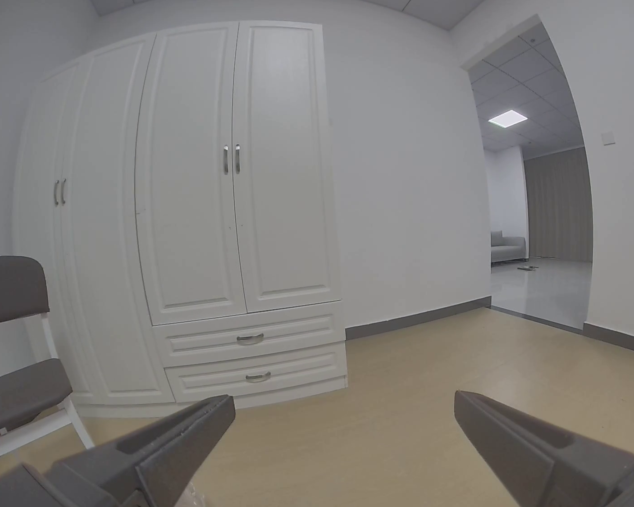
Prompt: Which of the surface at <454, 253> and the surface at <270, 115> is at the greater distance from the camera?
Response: As for the surface at <454, 253> and the surface at <270, 115>, the farther away is the surface at <454, 253>.

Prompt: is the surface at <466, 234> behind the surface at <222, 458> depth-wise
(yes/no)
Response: Yes

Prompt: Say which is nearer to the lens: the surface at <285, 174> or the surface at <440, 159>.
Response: From the camera's viewpoint, the closer of the surface at <285, 174> and the surface at <440, 159> is the surface at <285, 174>.

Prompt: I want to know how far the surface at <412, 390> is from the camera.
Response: Measured from the camera, the surface at <412, 390> is 898 mm away.

